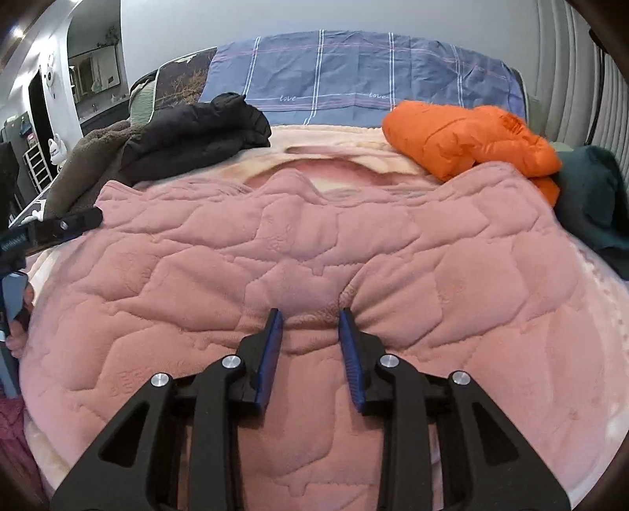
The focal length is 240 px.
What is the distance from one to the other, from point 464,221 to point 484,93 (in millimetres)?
1088

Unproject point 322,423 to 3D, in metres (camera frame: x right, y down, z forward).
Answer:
(0.004, 0.062, 0.074)

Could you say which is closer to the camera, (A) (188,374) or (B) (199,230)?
(A) (188,374)

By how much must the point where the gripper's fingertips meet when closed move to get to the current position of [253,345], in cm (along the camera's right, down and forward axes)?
(-2.4, -0.2, -4.0)

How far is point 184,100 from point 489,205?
135.3cm

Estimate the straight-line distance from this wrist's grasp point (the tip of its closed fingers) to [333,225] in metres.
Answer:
0.058

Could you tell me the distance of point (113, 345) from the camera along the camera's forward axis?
0.081 meters

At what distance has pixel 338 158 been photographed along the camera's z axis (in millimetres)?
317

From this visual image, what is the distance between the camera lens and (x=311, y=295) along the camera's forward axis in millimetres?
119

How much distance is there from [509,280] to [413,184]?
19.3 centimetres

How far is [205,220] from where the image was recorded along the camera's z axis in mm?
145

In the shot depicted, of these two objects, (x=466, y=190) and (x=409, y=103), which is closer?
(x=466, y=190)

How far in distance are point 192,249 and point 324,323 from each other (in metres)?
0.084

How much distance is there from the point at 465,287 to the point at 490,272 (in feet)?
0.051

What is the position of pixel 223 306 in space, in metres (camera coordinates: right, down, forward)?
(-0.043, 0.024, 0.111)

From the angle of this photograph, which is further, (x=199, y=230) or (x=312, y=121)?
(x=312, y=121)

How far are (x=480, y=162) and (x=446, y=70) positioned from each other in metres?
0.913

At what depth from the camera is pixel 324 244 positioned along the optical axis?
0.439 ft

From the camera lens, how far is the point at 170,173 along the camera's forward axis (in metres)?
0.311

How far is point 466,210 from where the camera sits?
130 mm

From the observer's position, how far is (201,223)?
0.469ft

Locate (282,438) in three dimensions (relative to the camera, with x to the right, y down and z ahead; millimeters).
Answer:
(-11, 64, 68)

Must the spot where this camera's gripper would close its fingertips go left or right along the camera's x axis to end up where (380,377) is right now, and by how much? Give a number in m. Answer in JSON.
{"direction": "right", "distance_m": 0.022}

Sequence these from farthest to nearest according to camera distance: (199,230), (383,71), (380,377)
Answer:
(383,71) > (199,230) > (380,377)

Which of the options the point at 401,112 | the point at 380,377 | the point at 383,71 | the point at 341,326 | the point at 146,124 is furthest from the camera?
the point at 383,71

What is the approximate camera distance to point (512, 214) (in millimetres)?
112

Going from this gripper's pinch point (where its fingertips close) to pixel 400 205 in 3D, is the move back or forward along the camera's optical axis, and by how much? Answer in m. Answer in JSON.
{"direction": "forward", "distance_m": 0.034}
